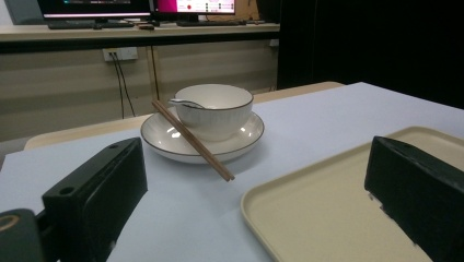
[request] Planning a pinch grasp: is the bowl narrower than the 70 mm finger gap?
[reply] no
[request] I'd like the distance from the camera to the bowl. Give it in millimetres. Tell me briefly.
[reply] Its depth is about 304 mm.
